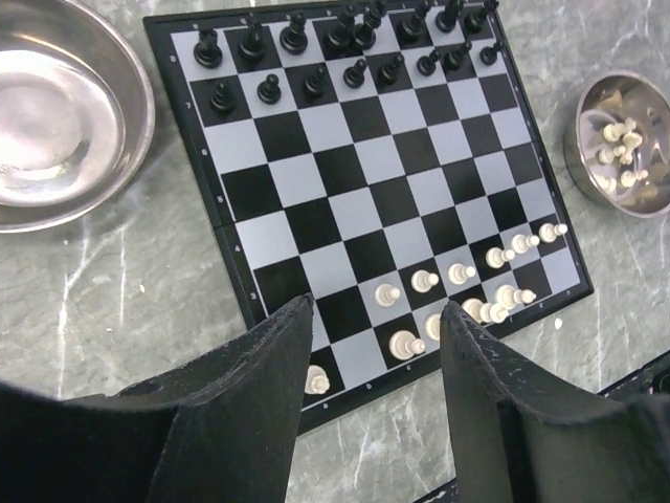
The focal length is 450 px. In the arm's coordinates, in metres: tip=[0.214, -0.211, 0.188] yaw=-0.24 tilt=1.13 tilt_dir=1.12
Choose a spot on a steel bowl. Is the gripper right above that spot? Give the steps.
Steel bowl: at (138, 115)
Going straight down, the gripper lands at: (281, 324)
Offset right in the picture ≈ -0.097 m
Offset up in the picture ≈ 0.117 m
Picture right, in the arm's axes = (cos(yaw), sin(yaw)) = (cos(-0.24), sin(-0.24)) = (0.971, -0.238)
Picture up, in the arm's axes = (-sin(yaw), cos(yaw)) = (0.238, 0.971)
Move = offset right × picture right + offset up × picture up = -0.097 × (0.971, -0.238) + 0.117 × (0.238, 0.971) = (-0.066, 0.137) m
New position = tip + move = (0.214, -0.211) + (-0.066, 0.137) = (0.148, -0.074) m
Distance to move = √((-0.066)² + 0.137²) = 0.152 m
Lined up (within 0.02 m)? 0.152 ≥ 0.02, so no
